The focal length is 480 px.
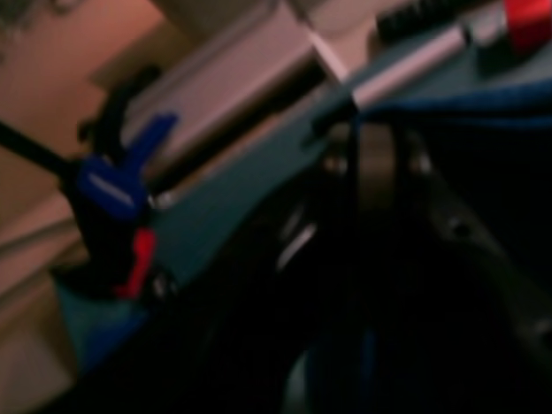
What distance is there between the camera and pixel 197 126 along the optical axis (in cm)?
47.8

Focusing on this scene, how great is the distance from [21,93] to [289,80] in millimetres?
494

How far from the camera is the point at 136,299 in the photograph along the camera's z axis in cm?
41.0

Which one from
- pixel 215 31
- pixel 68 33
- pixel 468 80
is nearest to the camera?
pixel 468 80

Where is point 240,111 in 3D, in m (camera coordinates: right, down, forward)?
(-0.030, -0.089, 0.463)

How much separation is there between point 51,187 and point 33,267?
0.10 meters

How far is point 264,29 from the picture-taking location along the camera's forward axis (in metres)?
0.46

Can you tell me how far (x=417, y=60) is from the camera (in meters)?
0.36

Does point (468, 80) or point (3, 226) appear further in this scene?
point (3, 226)

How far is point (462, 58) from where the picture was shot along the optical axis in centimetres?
34.4

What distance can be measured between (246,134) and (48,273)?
0.24m

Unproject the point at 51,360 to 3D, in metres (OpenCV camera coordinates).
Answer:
(-0.186, 0.131, 0.459)

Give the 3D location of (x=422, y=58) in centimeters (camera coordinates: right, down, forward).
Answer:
(11.4, -11.5, 35.5)

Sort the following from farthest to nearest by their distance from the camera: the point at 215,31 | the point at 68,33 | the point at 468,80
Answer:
1. the point at 68,33
2. the point at 215,31
3. the point at 468,80

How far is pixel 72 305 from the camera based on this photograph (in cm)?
45.1

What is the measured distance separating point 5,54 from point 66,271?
591 millimetres

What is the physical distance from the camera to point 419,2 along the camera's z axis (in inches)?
15.14

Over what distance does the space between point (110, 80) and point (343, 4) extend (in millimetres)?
312

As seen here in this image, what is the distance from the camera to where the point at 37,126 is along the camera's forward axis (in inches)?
27.24

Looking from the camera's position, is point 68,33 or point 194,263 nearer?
point 194,263

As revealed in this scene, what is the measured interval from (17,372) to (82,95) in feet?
1.13

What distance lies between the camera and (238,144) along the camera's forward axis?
0.45m
